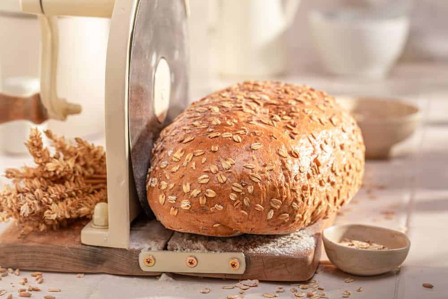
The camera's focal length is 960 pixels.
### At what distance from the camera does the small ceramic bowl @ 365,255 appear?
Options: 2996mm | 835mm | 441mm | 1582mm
835mm

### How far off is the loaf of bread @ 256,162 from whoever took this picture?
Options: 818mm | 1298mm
818mm

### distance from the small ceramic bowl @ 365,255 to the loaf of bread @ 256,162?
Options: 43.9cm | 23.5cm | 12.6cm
12.6cm

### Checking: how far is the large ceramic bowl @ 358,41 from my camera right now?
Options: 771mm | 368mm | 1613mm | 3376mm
1613mm

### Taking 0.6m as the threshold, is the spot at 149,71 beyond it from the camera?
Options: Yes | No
Yes

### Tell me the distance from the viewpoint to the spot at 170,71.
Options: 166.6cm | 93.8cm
93.8cm

